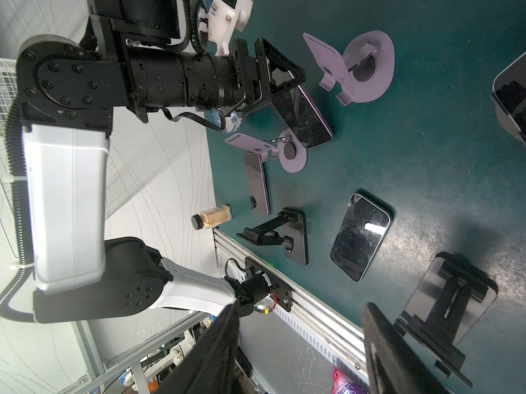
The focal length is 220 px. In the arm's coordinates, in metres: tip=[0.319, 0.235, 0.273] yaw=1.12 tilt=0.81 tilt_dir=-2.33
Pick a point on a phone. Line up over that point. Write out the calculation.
Phone: pixel (366, 220)
Where the gripper would land: (450, 197)
Error right in the image: about -0.104 m
Error up in the image: about -0.055 m
Image right, in the arm's axes = (cos(yaw), sin(yaw)) = (cos(1.12), sin(1.12)) = (0.436, 0.900)
Image up, in the arm's axes = (-sin(yaw), cos(yaw)) = (-0.900, 0.436)
Move = error right * image right + error up * image up = -0.104 * (0.436, 0.900) + (-0.055) * (-0.900, 0.436) = (0.004, -0.118) m
New position = tip + move = (0.319, 0.235) + (0.004, -0.118) = (0.323, 0.117) m
Distance to move = sqrt(0.004^2 + (-0.118)^2) = 0.118 m
Lined up before moving (within 0.02 m)? 0.118 >= 0.02, so no
